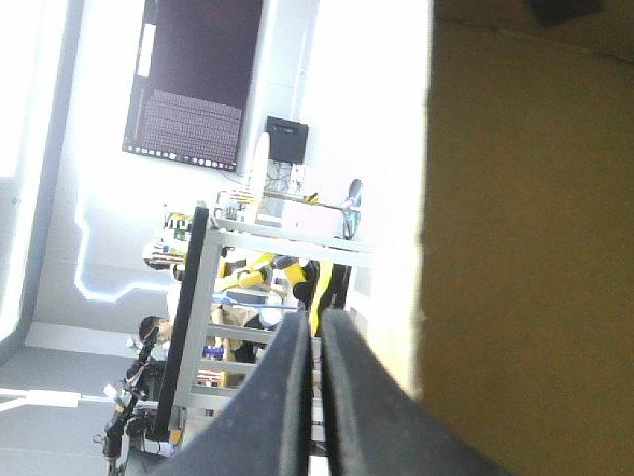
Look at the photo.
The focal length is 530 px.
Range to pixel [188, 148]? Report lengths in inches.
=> Roughly 240.4 in
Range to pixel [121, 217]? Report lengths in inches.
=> Roughly 243.0 in
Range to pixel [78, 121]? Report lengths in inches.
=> Roughly 236.8 in
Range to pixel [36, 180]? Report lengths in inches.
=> Roughly 230.5 in
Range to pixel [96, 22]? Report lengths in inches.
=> Roughly 233.1 in
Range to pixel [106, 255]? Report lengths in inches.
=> Roughly 244.1 in
